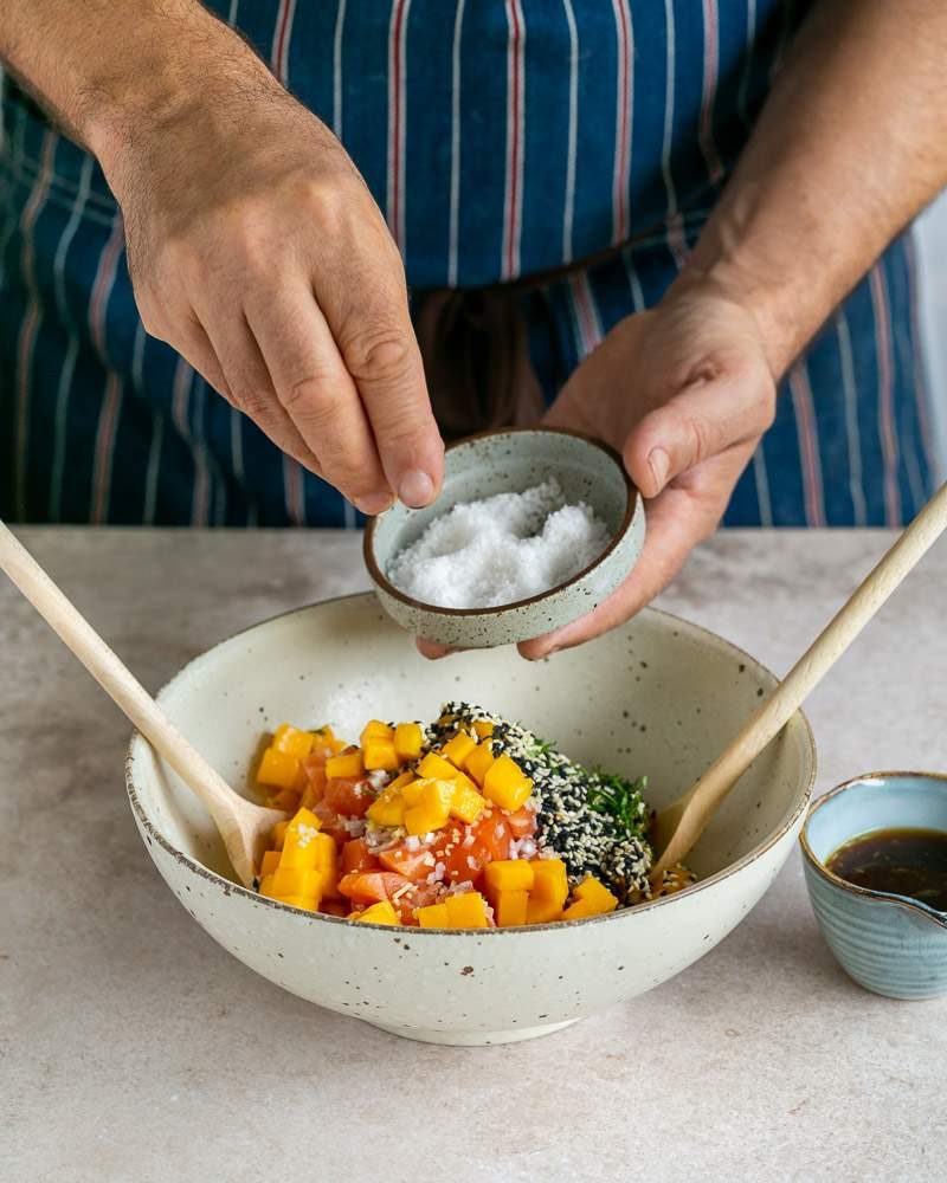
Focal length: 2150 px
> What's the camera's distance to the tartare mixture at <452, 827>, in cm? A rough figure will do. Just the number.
78
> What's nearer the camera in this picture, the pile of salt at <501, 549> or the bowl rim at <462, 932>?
bowl rim
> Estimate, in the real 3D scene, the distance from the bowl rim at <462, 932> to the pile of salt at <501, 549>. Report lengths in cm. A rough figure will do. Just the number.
20
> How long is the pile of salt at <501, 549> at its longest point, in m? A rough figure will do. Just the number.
0.09
